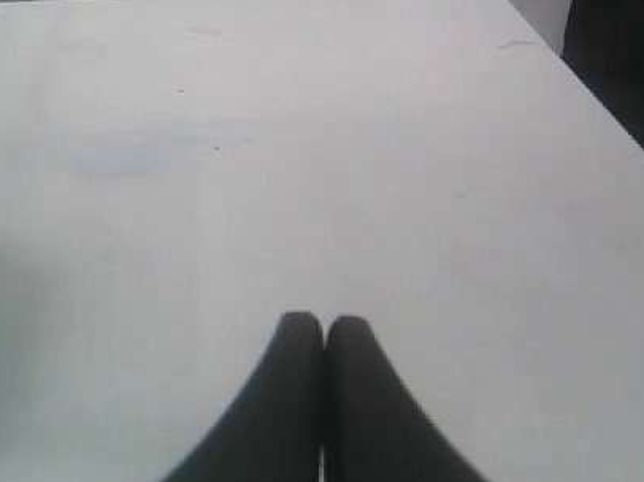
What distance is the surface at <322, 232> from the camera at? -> 380 millimetres
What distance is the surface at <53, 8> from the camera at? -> 601 millimetres
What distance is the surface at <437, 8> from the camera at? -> 567 millimetres
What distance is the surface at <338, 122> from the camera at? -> 455 millimetres
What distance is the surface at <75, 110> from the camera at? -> 480 millimetres
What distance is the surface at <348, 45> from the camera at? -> 530 millimetres
